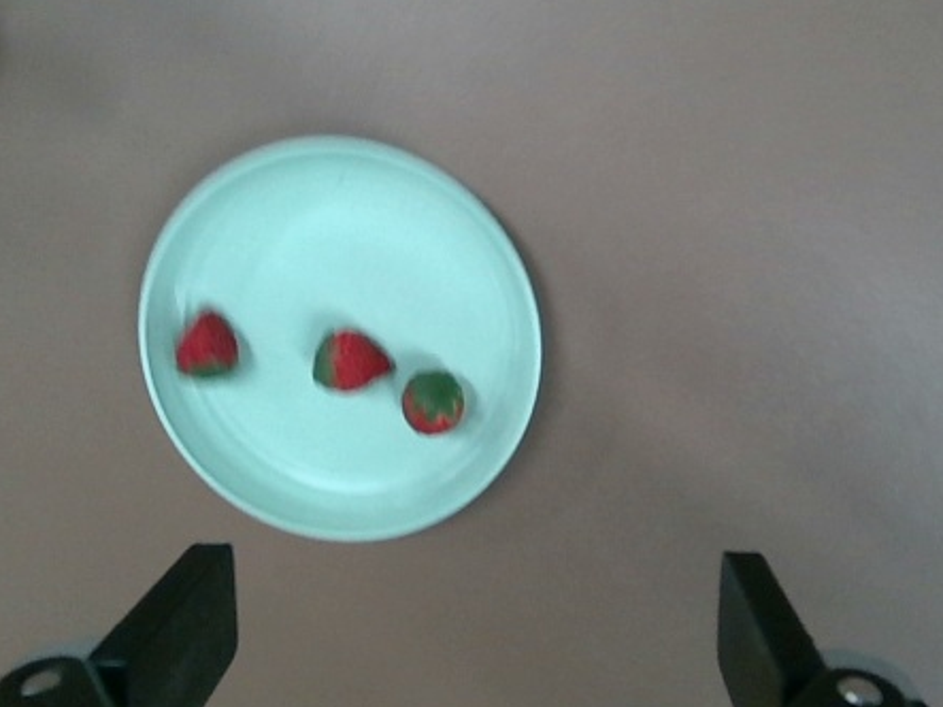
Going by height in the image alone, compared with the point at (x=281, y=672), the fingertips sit higher.
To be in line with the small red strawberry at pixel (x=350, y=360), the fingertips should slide 7.8 centimetres left.
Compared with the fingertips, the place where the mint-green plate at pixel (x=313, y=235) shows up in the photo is higher.
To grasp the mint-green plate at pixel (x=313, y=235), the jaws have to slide left.
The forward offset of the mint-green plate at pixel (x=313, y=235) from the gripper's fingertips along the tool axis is 25.8 centimetres.
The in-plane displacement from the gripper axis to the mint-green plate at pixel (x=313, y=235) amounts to 9.9 centimetres left and 6.5 centimetres up.
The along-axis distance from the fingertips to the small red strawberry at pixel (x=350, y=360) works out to 24.2 centimetres.
